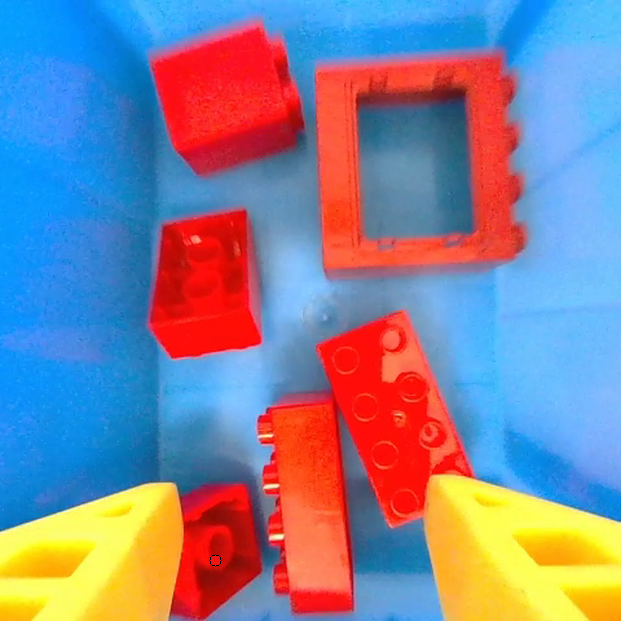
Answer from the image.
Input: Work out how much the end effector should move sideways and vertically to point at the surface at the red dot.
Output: 2.7 cm to the left and 6.9 cm down.
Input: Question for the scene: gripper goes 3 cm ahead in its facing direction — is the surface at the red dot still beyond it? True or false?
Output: True.
